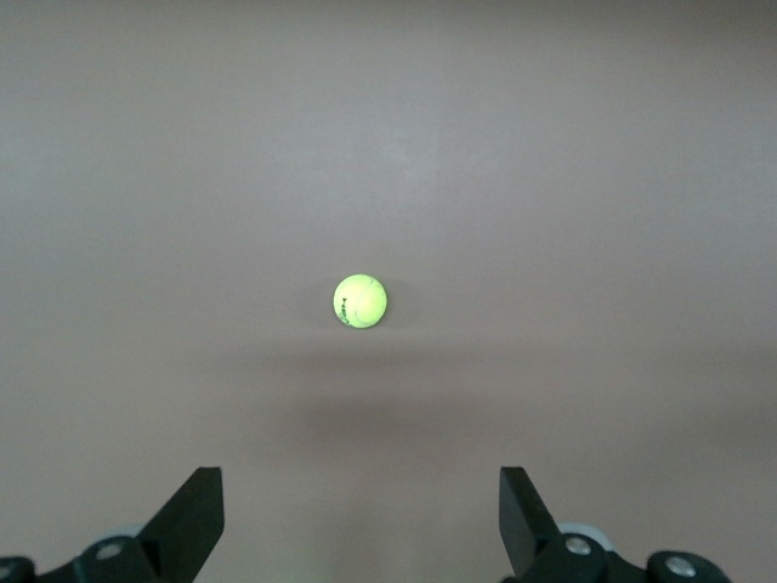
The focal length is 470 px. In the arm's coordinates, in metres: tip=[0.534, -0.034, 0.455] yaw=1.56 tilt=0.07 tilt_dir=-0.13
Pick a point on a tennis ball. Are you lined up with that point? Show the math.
Tennis ball: at (359, 294)
Spot straight below the gripper: (387, 293)
Error right in the image ≈ -0.032 m
Error up in the image ≈ 0.004 m
Image right, in the arm's axes = (cos(yaw), sin(yaw)) = (cos(1.56), sin(1.56)) = (0.011, 1.000)
Image up, in the arm's axes = (-sin(yaw), cos(yaw)) = (-1.000, 0.011)
Move = error right × image right + error up × image up = -0.032 × (0.011, 1.000) + 0.004 × (-1.000, 0.011) = (-0.004, -0.032) m
New position = tip + move = (0.534, -0.034) + (-0.004, -0.032) = (0.530, -0.066) m
Distance to move = √((-0.004)² + (-0.032)²) = 0.032 m
Lined up (within 0.02 m)? 0.032 ≥ 0.02, so no
